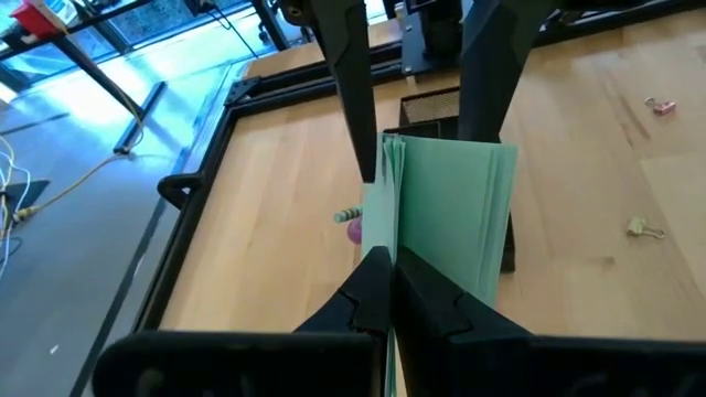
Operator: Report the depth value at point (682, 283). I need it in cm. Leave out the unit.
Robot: 27.1
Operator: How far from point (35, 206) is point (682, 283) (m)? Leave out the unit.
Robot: 3.269
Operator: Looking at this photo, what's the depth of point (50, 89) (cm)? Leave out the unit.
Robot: 363.3
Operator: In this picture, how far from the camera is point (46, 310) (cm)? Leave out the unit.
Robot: 179.8
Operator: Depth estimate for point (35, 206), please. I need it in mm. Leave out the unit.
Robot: 2429
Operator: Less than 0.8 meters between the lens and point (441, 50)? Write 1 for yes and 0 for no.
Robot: 1
